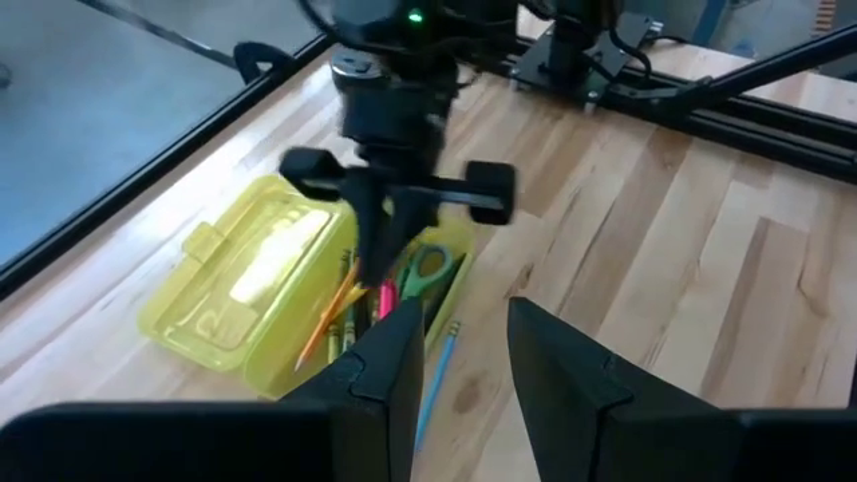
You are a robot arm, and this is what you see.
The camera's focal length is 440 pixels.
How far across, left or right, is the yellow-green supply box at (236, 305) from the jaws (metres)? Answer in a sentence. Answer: Compared with the fingertips, the yellow-green supply box sits off to the side by 0.21 m left.
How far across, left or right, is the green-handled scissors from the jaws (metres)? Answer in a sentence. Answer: Compared with the fingertips, the green-handled scissors sit off to the side by 0.03 m left.
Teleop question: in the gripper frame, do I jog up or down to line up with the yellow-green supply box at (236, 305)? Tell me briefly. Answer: Move down.
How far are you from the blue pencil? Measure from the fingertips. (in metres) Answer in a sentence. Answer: The distance separating the blue pencil from the fingertips is 0.28 m.
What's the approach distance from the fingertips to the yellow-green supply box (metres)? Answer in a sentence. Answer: The gripper's remaining advance to be level with the yellow-green supply box is 0.29 m.
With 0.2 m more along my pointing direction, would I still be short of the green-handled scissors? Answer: yes
